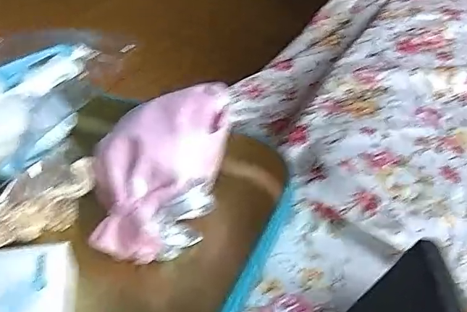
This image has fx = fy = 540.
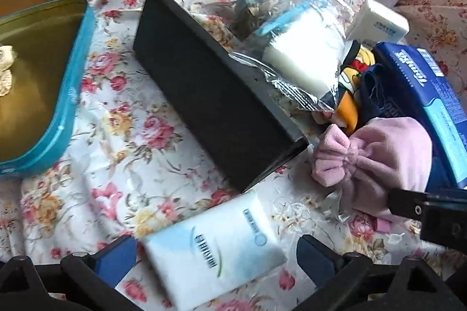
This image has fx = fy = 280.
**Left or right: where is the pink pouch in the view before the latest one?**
left

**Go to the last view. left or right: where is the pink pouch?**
right

